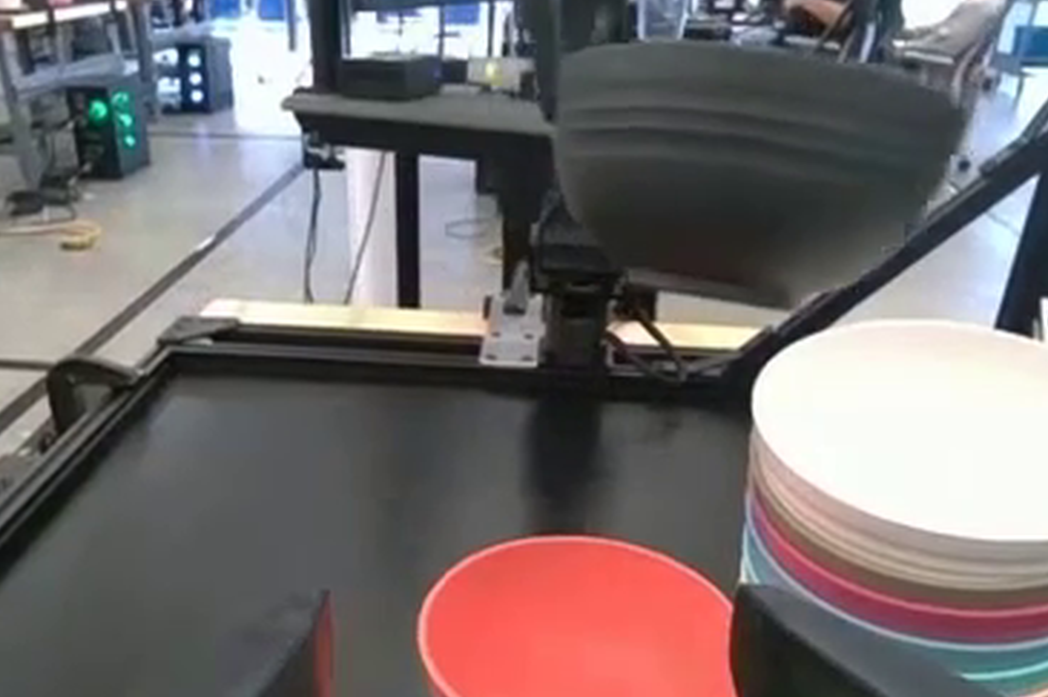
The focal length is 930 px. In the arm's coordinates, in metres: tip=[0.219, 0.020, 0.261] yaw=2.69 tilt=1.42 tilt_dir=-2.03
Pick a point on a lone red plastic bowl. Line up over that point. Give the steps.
Lone red plastic bowl: at (578, 672)
Spot straight below the gripper: below the image
Gap right in the image: about 0.056 m
Gap up in the image: about 0.279 m
Image right, in the arm's axes = (cos(yaw), sin(yaw)) = (cos(2.69), sin(2.69)) = (-0.900, 0.436)
Image up, in the arm's axes = (-sin(yaw), cos(yaw)) = (-0.436, -0.900)
Move = gap right * image right + gap up * image up = 0.056 * (-0.900, 0.436) + 0.279 * (-0.436, -0.900) = (-0.172, -0.227) m
Target = tip + move = (0.219, 0.020) + (-0.172, -0.227) = (0.047, -0.207) m
Distance to move = sqrt((-0.172)^2 + (-0.227)^2) = 0.285 m
Lined up before the move (within 0.02 m)? 0.285 >= 0.02, so no
